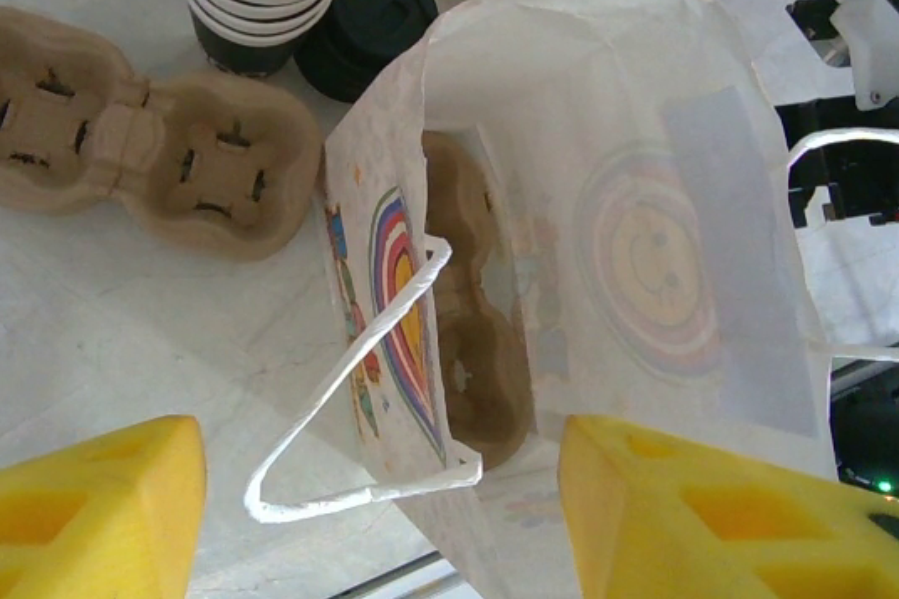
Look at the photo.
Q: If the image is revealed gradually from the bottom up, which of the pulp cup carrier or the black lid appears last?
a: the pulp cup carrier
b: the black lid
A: b
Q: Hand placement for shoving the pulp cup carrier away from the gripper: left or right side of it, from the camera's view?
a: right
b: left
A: b
